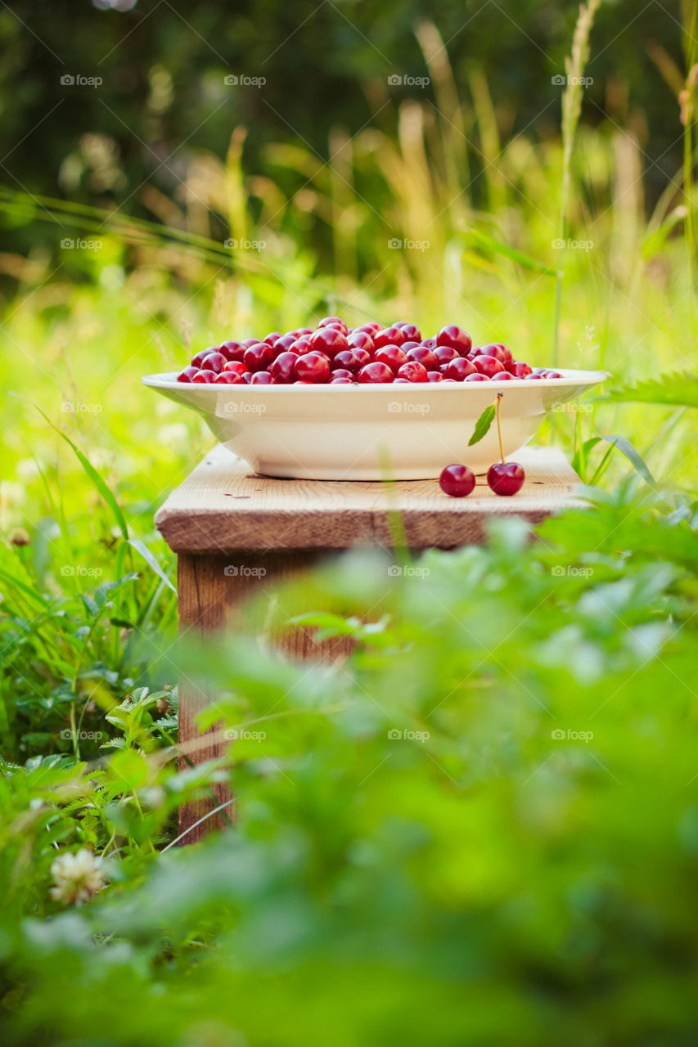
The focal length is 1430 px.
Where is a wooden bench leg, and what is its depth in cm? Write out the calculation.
Pixel: (219, 613)
Edges: (190, 841), (250, 552)
Size in pixels = sqrt((250 - 190)**2 + (841 - 552)**2) = 295 px
Real size ~ 14.6 cm
Distance = focal length * real size / size in pixels = 1430 * 14.6 / 295 = 70.8 cm
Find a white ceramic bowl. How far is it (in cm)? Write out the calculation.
Pixel: (369, 423)
Edges: (149, 385), (605, 376)
Size in pixels = sqrt((605 - 149)**2 + (385 - 376)**2) = 456 px
Real size ~ 23.7 cm
Distance = focal length * real size / size in pixels = 1430 * 23.7 / 456 = 74.3 cm
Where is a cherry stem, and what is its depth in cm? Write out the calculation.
Pixel: (500, 427)
Edges: (498, 393), (502, 464)
Size in pixels = sqrt((502 - 498)**2 + (464 - 393)**2) = 71 px
Real size ~ 3.7 cm
Distance = focal length * real size / size in pixels = 1430 * 3.7 / 71 = 74.5 cm
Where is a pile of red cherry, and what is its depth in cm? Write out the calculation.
Pixel: (357, 357)
Edges: (193, 357), (558, 373)
Size in pixels = sqrt((558 - 193)**2 + (373 - 357)**2) = 365 px
Real size ~ 19.8 cm
Distance = focal length * real size / size in pixels = 1430 * 19.8 / 365 = 77.6 cm
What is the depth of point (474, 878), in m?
0.429
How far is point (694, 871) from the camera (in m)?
0.442
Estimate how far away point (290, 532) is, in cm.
68.0
